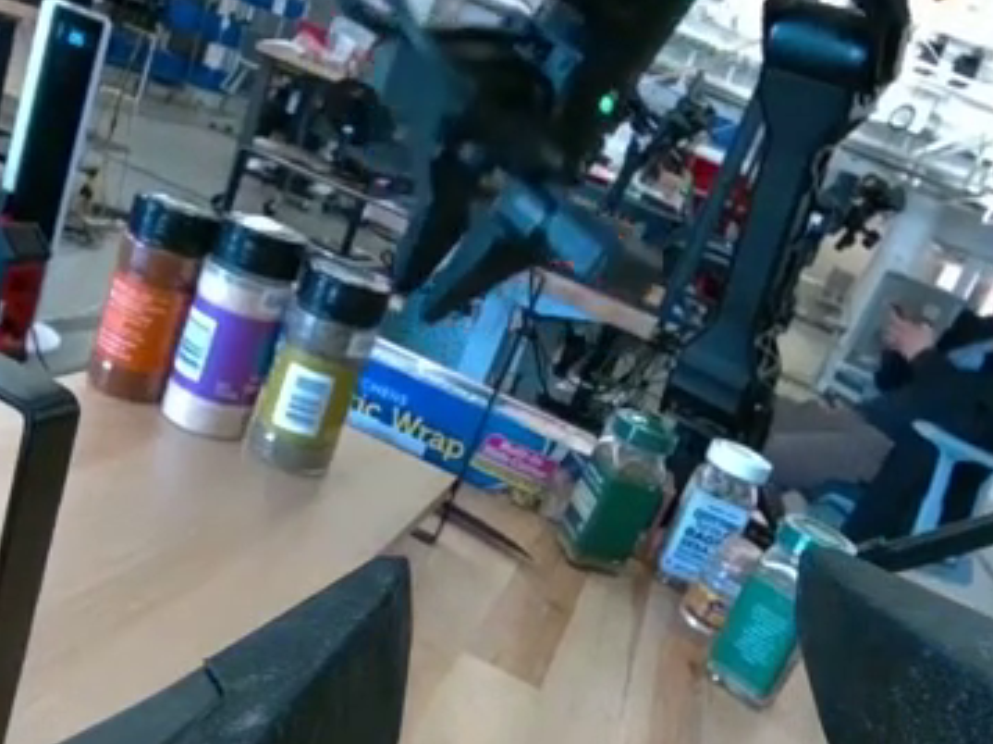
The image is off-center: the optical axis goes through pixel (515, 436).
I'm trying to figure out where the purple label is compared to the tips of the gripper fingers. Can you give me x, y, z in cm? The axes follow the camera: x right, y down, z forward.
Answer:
(-15.7, -5.9, 34.2)
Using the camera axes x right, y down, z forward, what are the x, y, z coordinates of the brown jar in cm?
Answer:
(-16.9, -10.2, 44.2)
